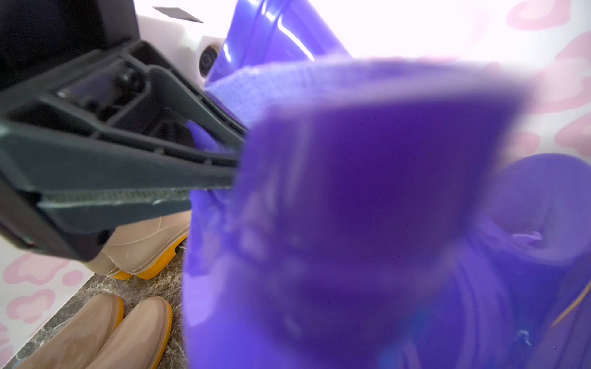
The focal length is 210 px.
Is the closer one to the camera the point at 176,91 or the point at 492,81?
the point at 176,91

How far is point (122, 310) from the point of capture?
1.158ft

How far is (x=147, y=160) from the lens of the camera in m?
0.057

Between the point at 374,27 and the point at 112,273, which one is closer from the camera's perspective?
the point at 374,27

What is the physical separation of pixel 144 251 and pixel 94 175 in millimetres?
393

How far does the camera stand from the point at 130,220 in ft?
0.250

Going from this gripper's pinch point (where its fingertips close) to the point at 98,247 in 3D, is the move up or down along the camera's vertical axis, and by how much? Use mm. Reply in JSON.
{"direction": "up", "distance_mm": 24}

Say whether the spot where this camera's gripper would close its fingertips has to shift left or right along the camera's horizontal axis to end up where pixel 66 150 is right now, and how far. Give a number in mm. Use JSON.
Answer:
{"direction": "left", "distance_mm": 55}

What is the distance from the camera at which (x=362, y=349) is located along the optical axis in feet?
0.394

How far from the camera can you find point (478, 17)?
0.212m

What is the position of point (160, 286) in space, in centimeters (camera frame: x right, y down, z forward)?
(-24.5, 17.4, 38.1)

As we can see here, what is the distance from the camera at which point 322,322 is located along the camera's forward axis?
114mm

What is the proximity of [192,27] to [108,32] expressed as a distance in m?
0.057

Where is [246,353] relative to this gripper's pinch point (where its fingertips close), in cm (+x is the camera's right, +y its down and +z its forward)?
(-1.5, -0.4, -3.4)

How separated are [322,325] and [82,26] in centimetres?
15.6

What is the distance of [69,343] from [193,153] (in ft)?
1.434

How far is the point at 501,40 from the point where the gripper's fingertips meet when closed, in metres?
0.313

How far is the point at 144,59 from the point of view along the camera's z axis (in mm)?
85

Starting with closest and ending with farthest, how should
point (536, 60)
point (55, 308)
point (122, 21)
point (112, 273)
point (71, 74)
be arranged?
1. point (71, 74)
2. point (122, 21)
3. point (536, 60)
4. point (112, 273)
5. point (55, 308)

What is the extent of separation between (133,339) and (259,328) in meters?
0.331

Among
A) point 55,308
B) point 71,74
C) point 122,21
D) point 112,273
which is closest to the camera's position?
point 71,74

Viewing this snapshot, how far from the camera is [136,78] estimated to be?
0.077 meters

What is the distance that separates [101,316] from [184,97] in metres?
0.424

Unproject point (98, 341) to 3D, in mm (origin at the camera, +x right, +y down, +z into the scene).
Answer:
(-293, 219, 310)

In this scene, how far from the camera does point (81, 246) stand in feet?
0.278

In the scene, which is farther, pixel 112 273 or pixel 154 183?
pixel 112 273

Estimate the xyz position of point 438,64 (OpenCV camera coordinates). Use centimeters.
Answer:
(17.7, -13.7, 25.1)
